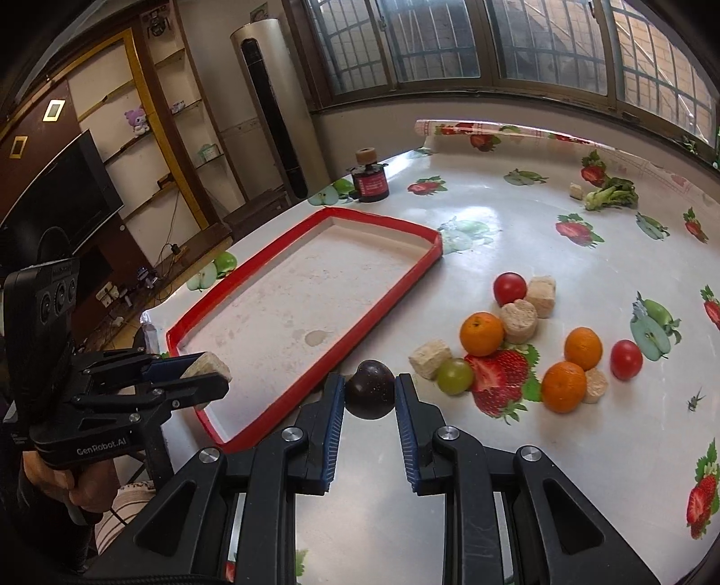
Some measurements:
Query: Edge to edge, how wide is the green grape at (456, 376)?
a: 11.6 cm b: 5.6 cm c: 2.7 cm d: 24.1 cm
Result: c
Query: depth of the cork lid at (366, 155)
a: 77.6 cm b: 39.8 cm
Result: b
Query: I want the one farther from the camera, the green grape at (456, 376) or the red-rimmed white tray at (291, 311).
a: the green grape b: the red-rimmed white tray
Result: b
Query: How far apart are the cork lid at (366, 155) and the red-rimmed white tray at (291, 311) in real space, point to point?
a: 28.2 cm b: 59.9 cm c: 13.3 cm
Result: a
